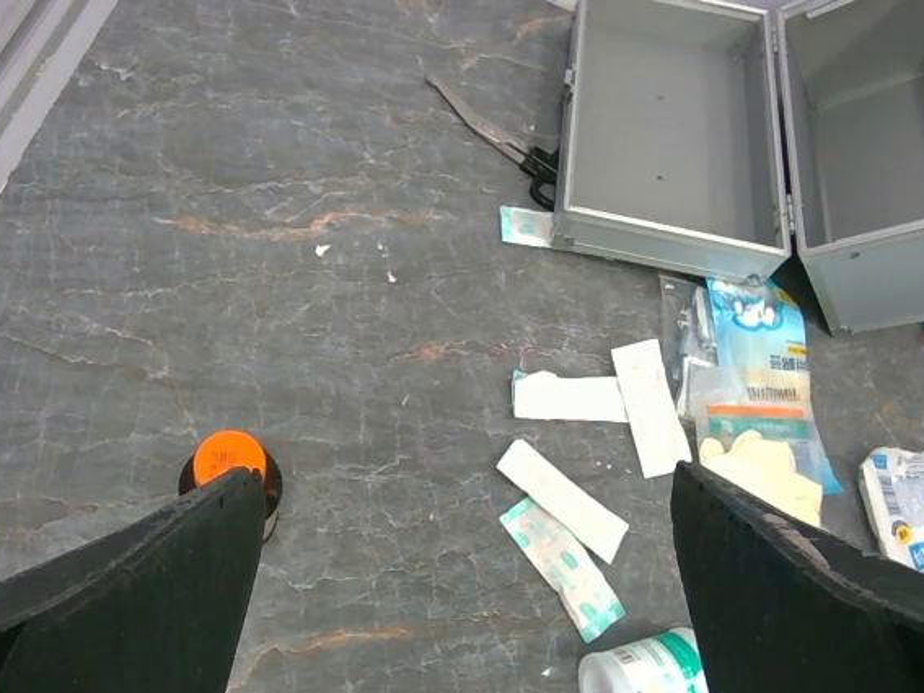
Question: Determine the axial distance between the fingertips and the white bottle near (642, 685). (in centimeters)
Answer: 3.1 cm.

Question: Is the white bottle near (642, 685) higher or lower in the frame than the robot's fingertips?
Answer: Lower.

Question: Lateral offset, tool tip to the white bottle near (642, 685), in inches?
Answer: Right by 3.5 in.

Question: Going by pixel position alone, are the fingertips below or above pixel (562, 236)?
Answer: Below.

